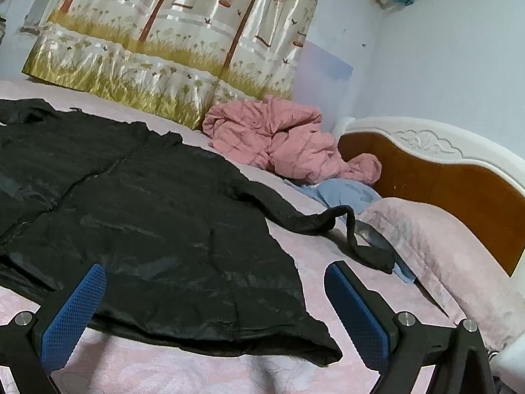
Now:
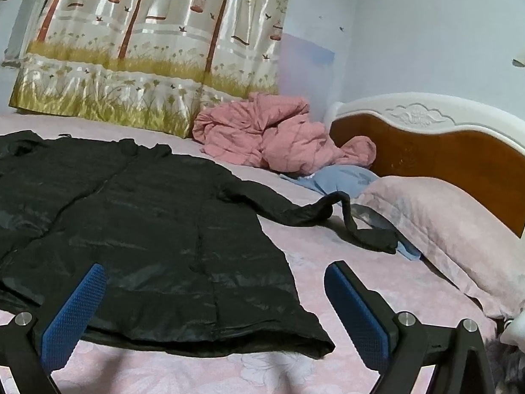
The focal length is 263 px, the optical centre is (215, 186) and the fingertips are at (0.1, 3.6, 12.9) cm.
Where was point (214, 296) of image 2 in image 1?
[231, 295]
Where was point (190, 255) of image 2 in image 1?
[203, 250]
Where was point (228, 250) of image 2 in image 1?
[238, 249]
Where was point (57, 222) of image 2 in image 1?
[68, 198]
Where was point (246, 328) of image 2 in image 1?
[264, 331]
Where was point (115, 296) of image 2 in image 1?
[129, 286]
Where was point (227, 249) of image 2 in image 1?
[238, 248]
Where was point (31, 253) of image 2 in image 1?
[40, 229]
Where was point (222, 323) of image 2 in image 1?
[240, 324]
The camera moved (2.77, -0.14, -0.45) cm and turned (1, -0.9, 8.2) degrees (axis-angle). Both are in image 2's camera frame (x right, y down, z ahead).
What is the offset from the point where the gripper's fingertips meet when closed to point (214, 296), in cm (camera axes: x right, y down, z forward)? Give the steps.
Same point in image 1: (231, 295)
Lens distortion: small
With the camera's turn undone = (231, 295) rotated by (-1, 0.9, -8.2) degrees = (251, 297)
Parallax in x = 251 − 214 = 37 px
Pixels from centre = 251 − 215 = 36 px
Depth = (focal length × move right − pixels from centre × move ahead) / parallax = (263 × 2.77 − 36 × (-0.45)) / 37 = (728.51 − (-16.2)) / 37 = 744.71 / 37 = 20.1 cm
Right of the camera ≈ -0.1 cm
Down from the camera ≈ 8.9 cm
From the fingertips = (right, down, depth) − fingertips = (-0.1, 8.9, 20.1) − (0.1, 3.6, 12.9) = (-0.2, 5.3, 7.2) cm
Would the fingertips close on that exact spot? no
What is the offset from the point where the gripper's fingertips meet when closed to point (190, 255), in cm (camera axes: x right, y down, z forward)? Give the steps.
Same point in image 1: (203, 250)
Lens distortion: small
With the camera's turn undone = (203, 250) rotated by (-1, 0.9, -8.2) degrees = (217, 256)
Parallax in x = 217 − 190 = 27 px
Pixels from centre = 217 − 215 = 2 px
Depth = (focal length × move right − pixels from centre × move ahead) / parallax = (263 × 2.77 − 2 × (-0.45)) / 27 = (728.51 − (-0.9)) / 27 = 729.41 / 27 = 27.0 cm
Right of the camera ≈ -2.7 cm
Down from the camera ≈ 7.3 cm
From the fingertips = (right, down, depth) − fingertips = (-2.7, 7.3, 27.0) − (0.1, 3.6, 12.9) = (-2.8, 3.7, 14.1) cm
Would the fingertips close on that exact spot? no
